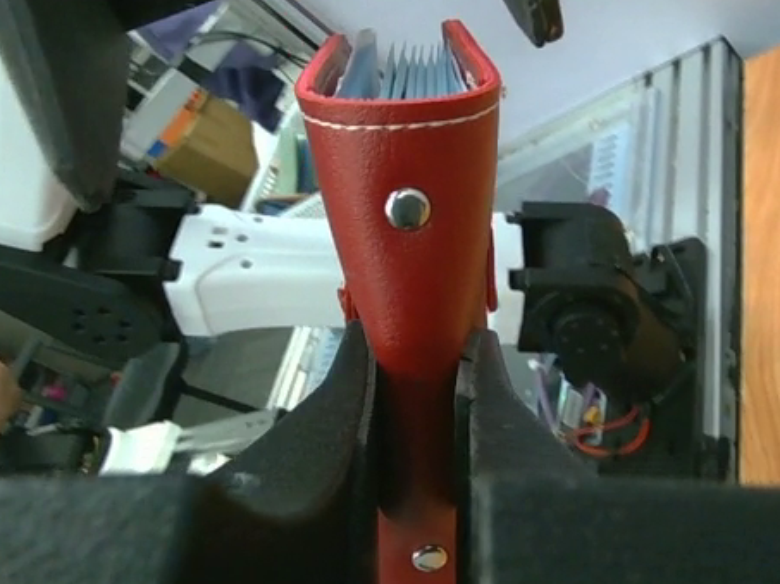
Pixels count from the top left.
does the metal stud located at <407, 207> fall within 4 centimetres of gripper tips No
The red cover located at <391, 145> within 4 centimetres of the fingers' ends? No
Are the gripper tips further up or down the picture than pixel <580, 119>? Down
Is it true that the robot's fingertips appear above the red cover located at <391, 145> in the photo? No
